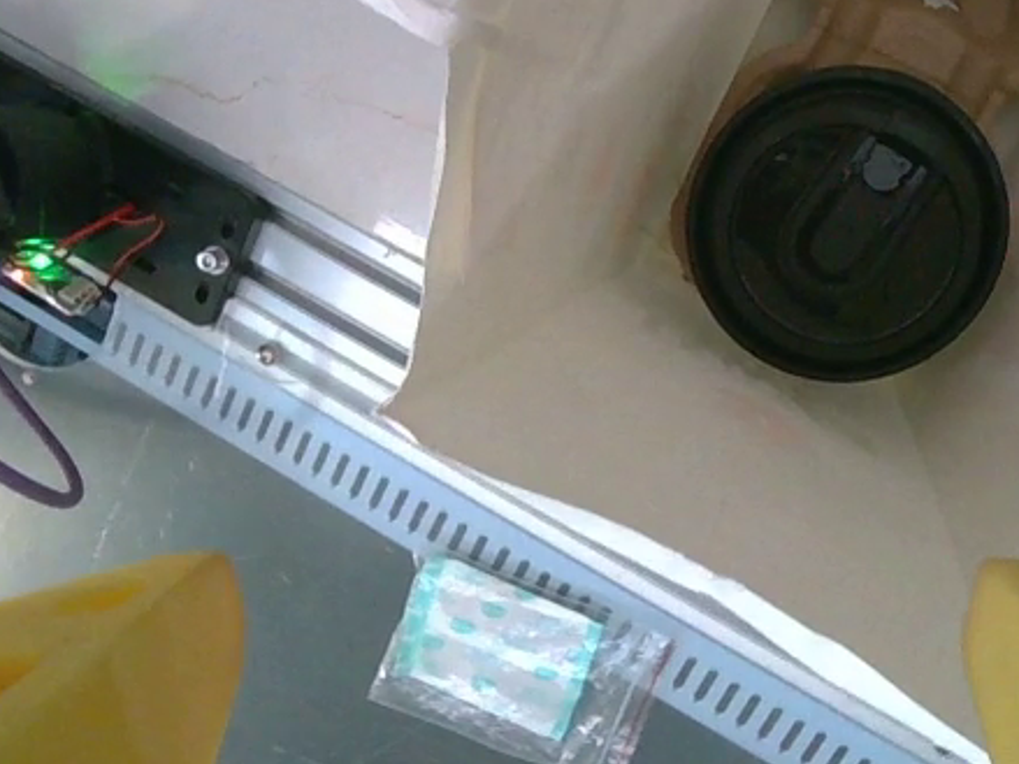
With two side-by-side cameras at this spot, which would have the smaller pixel offset between views: the small plastic packet at (516, 660) or the takeout coffee at (848, 221)?
A. the small plastic packet
B. the takeout coffee
Answer:
A.
If this photo were rotated a quarter turn counterclockwise, would the takeout coffee at (848, 221) end up above or below the small plastic packet at (516, 660)?
A. above
B. below
Answer:
A.
After turning the image 90 degrees counterclockwise, is the takeout coffee at (848, 221) below or above the small plastic packet at (516, 660)?
A. above
B. below
Answer:
A.
If this scene were split into depth-ordered layers for compositing, would the layer for the small plastic packet at (516, 660) sit above the layer for the takeout coffee at (848, 221)?
A. yes
B. no
Answer:
B.
